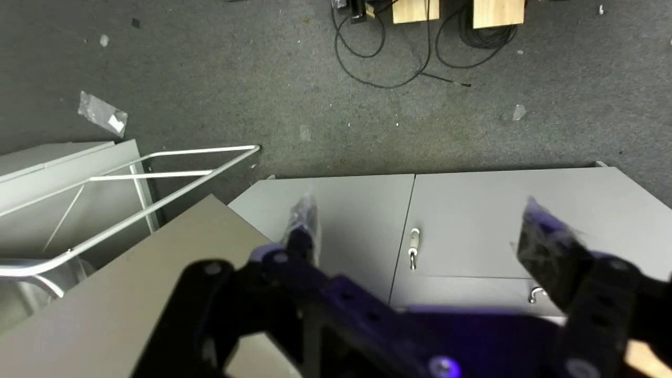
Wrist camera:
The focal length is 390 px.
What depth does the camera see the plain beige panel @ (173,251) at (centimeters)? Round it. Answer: 38
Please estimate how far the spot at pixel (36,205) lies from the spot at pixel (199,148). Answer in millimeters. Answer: 681
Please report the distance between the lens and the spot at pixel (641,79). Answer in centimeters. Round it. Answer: 131
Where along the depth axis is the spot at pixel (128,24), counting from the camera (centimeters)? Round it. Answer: 178
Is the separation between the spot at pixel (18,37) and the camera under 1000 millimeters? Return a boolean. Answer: False
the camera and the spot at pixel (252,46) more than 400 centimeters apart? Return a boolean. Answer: False
